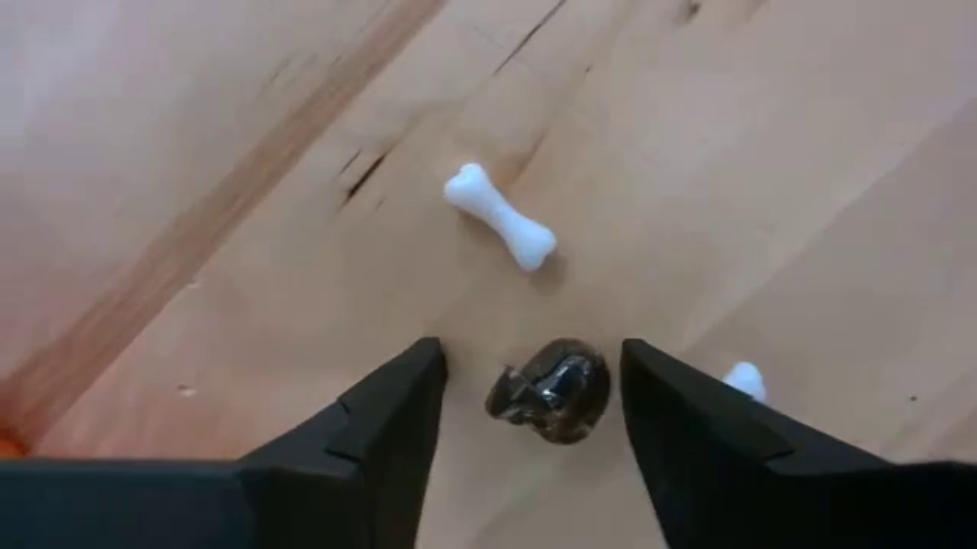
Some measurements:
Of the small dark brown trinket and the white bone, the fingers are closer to the small dark brown trinket.
